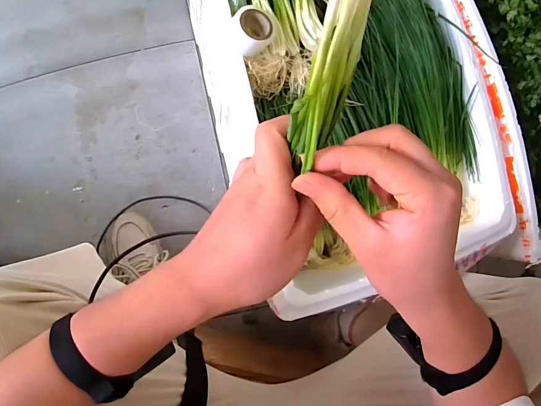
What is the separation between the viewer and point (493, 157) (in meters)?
0.564

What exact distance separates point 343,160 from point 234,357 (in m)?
0.520

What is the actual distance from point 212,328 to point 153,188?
30.5 cm

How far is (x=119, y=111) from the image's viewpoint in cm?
73.6

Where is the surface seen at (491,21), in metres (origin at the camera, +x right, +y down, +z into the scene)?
(0.515, -0.382, 0.683)

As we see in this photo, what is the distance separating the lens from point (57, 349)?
0.226m

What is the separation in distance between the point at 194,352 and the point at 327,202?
1.197 feet

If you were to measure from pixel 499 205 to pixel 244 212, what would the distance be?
528mm

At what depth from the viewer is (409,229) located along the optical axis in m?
0.205

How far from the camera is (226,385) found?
0.450 m

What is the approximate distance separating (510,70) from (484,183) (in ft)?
0.907

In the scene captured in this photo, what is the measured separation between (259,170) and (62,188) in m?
0.637

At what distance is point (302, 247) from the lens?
24.0 cm

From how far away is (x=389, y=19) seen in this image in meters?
0.556

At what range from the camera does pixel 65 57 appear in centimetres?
70.4

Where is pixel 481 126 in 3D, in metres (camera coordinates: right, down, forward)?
(0.364, -0.118, 0.571)

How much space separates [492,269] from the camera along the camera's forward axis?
0.921 m

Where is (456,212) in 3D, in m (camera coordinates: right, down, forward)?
(0.114, 0.008, 0.214)
